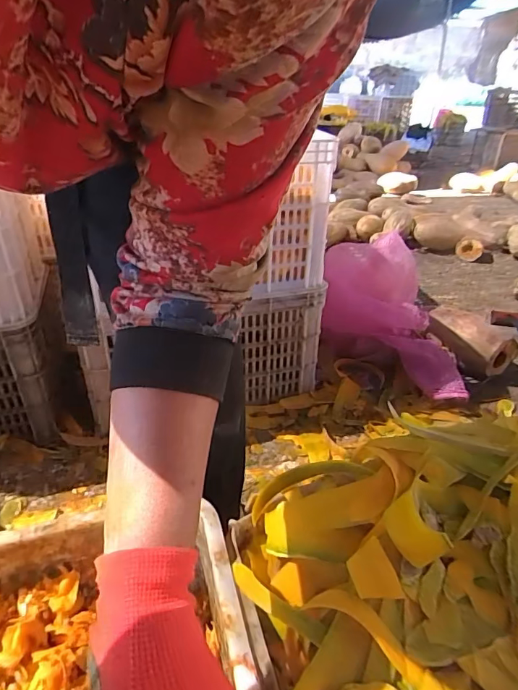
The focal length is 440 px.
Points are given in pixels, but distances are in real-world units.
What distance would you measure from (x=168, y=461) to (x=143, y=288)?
0.380 ft

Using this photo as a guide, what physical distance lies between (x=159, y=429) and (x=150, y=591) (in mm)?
83

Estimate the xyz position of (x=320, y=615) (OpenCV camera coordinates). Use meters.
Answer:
(0.047, 0.206, 0.335)

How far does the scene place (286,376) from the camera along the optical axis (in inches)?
37.98

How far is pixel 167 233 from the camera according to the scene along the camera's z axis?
0.851 ft

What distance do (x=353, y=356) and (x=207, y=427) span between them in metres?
0.851

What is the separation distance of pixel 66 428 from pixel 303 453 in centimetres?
49.2

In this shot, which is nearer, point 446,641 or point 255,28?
point 255,28

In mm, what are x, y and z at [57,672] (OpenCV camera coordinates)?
(-157, 255, 344)

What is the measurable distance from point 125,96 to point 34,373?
0.742m

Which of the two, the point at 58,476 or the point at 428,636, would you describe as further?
the point at 58,476

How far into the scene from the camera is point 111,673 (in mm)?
191

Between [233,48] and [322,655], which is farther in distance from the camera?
[322,655]

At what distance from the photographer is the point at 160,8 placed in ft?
0.494

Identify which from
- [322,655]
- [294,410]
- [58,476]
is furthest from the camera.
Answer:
[294,410]

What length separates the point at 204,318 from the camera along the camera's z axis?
28.4cm

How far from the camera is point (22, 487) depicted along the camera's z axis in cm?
79.9

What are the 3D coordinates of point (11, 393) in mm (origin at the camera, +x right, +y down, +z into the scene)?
(-463, 90, 826)

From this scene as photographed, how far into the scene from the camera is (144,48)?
0.167 m

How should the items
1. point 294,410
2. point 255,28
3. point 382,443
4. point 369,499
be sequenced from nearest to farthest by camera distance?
point 255,28, point 369,499, point 382,443, point 294,410

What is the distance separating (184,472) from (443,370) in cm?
90.5

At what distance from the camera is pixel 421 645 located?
1.086 feet

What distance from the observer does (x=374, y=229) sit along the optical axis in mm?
1941
